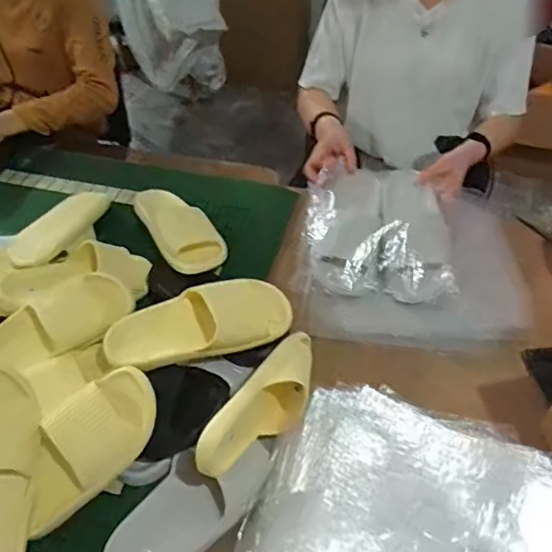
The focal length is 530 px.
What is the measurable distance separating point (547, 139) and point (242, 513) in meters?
1.643

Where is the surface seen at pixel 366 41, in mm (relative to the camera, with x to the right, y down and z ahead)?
(183, -476, 1078)

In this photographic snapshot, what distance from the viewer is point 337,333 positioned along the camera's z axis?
2.619 ft

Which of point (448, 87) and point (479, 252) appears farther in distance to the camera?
point (448, 87)

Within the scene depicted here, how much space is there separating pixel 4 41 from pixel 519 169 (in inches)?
62.96

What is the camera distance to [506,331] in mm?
822

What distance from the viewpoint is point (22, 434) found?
0.617 m

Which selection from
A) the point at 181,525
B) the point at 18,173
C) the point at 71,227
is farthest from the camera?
the point at 18,173

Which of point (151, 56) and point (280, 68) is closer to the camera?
point (151, 56)

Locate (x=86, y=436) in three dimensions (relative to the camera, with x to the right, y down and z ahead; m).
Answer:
(-0.225, 0.191, 0.631)

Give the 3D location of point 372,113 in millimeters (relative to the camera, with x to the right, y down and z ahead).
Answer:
(202, -341, 1116)

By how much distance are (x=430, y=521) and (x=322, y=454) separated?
14.1 cm

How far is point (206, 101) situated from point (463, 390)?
173.6 cm

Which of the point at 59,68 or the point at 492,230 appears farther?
the point at 59,68

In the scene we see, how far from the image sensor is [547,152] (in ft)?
5.909

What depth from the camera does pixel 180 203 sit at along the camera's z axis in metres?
0.935

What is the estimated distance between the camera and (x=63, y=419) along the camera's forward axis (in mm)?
619

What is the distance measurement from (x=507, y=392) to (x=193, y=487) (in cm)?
46.2

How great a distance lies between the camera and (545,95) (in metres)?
1.726

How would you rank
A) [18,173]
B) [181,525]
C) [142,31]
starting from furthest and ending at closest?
[142,31], [18,173], [181,525]

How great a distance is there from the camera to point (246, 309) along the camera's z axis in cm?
69.9

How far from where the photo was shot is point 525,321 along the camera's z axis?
83.4cm

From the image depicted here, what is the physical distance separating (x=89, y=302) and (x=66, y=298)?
3.0 centimetres
